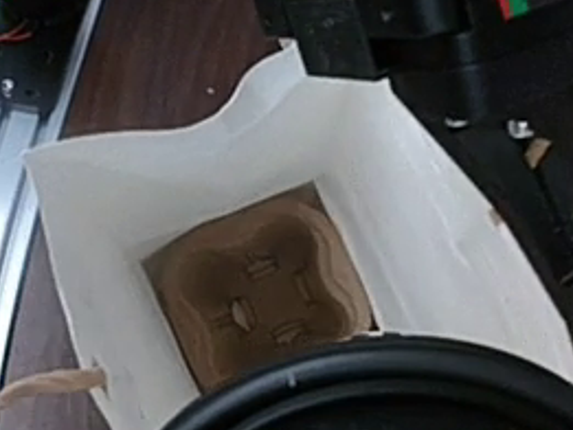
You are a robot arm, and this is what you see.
please estimate depth for the point at (530,242)
(Unit: centimetres) A rough figure will do. Leave out the unit.
=> 17
please estimate depth for the point at (369,382)
(Unit: centimetres) A rough figure will do. Leave out the unit.
=> 10
please estimate depth for the point at (14,187)
(Unit: centimetres) A rough figure will do. Leave out the unit.
=> 50
please estimate depth for the point at (1,16)
(Unit: centimetres) A rough figure will do. Leave out the unit.
=> 53
please estimate depth for the point at (534,420)
(Unit: centimetres) A rough figure will do. Leave out the unit.
=> 9
please estimate depth for the point at (363,25)
(Unit: centimetres) A rough figure will do. Leave out the unit.
=> 12
what is distance of the point at (295,242) to the camera
(Unit: centimetres) A rough figure will do. Leave out the unit.
=> 48
